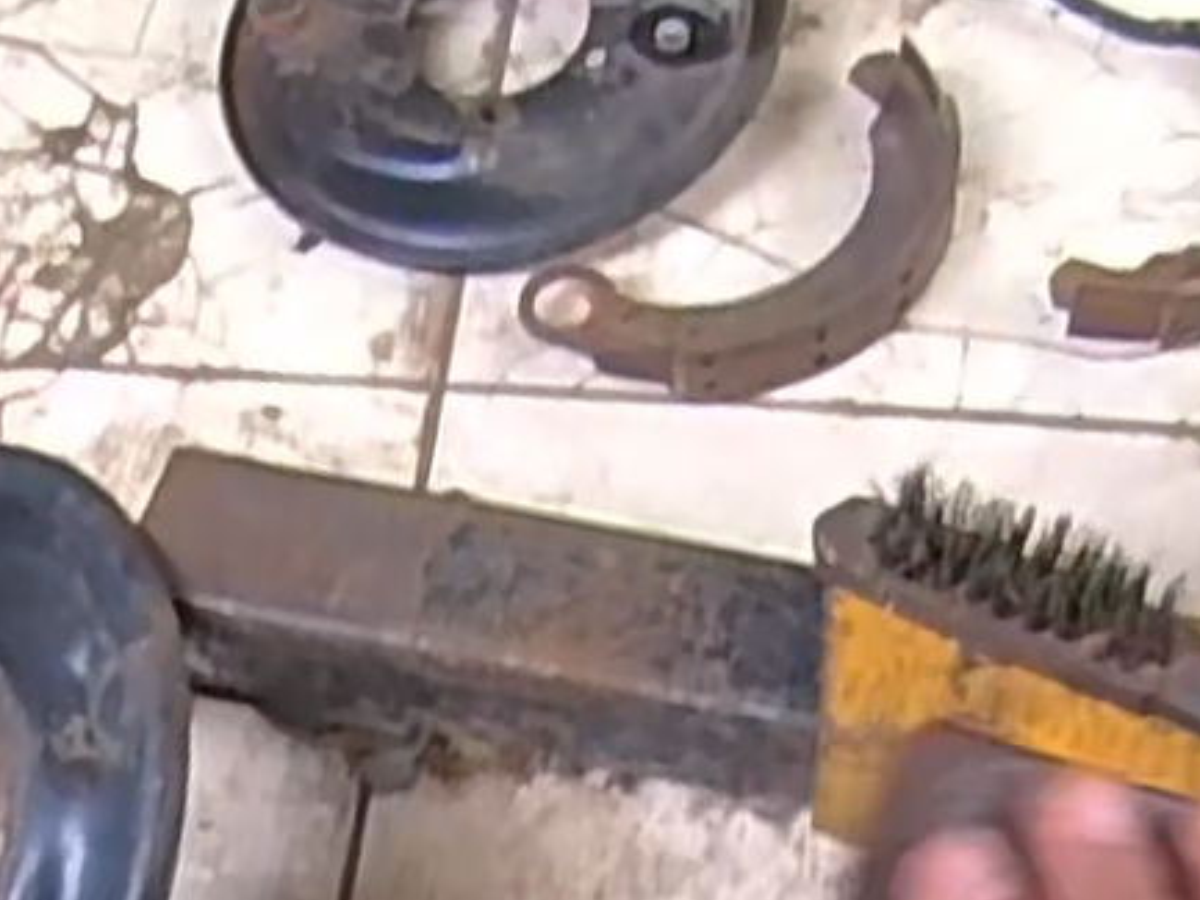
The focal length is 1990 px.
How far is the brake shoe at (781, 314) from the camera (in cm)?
91.2
